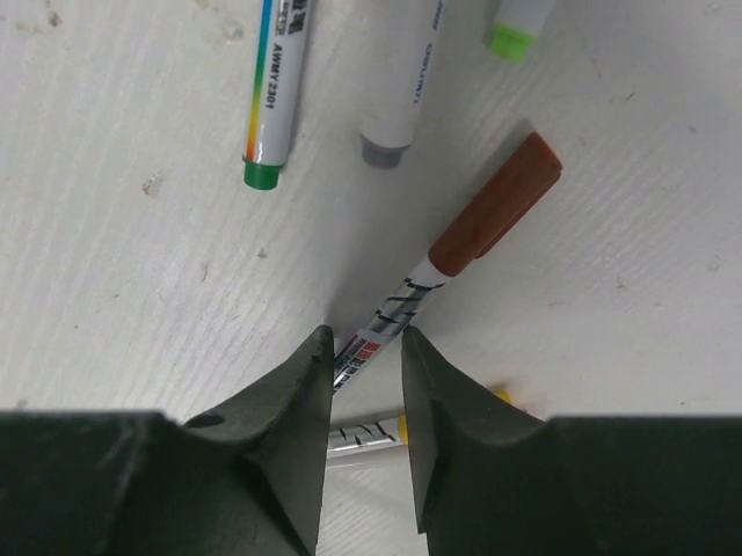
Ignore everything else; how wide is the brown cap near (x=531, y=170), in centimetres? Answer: Looks like 1.3 centimetres.
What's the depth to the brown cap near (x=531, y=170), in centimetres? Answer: 10.9 centimetres.
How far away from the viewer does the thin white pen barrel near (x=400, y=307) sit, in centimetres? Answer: Approximately 13.7 centimetres.
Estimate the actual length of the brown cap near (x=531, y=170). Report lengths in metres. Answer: It comes to about 0.042 metres.
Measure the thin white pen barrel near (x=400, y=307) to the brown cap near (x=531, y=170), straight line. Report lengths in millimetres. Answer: Looks like 54 millimetres.
